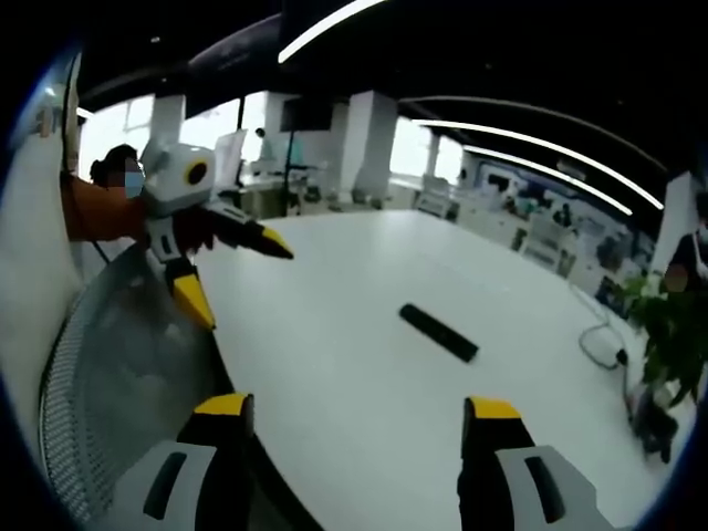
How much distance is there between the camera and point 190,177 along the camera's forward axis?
16.4 centimetres

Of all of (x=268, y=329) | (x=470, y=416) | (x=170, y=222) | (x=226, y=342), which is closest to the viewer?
(x=470, y=416)

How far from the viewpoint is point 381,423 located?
0.218 meters

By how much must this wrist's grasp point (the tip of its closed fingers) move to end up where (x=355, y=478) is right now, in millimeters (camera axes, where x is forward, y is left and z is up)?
(32, 10, -124)

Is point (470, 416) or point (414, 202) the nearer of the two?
point (470, 416)

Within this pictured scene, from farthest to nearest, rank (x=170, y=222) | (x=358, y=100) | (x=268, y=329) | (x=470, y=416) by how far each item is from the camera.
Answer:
1. (x=358, y=100)
2. (x=268, y=329)
3. (x=170, y=222)
4. (x=470, y=416)

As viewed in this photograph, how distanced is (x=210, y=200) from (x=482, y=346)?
447mm

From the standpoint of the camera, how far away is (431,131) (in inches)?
171.32

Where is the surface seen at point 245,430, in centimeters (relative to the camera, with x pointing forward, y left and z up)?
(6.9, 4.2, -5.7)

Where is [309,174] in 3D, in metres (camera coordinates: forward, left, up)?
(2.180, 0.463, 1.105)

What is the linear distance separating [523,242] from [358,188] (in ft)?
6.963

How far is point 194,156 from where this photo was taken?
0.513 ft

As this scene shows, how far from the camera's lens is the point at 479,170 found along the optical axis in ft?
14.151

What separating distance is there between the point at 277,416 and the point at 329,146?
13.803ft

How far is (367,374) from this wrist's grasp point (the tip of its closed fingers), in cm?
16.2

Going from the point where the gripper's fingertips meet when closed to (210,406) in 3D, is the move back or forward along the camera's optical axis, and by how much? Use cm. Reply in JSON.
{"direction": "back", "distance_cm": 5.0}

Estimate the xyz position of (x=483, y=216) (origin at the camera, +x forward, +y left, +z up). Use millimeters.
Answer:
(2594, -1655, 850)

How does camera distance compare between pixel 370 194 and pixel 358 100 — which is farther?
pixel 358 100

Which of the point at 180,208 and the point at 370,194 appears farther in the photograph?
the point at 370,194

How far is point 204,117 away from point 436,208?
369.0cm

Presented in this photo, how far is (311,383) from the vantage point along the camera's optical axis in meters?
0.254

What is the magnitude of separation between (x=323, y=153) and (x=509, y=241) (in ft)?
10.500

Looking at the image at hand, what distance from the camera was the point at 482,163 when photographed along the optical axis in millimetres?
4137

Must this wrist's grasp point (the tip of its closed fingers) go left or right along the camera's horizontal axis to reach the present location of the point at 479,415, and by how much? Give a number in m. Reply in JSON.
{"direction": "right", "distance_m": 0.041}

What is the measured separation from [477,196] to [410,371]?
10.964 ft

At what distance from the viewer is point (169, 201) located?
0.512ft

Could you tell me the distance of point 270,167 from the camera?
231.8cm
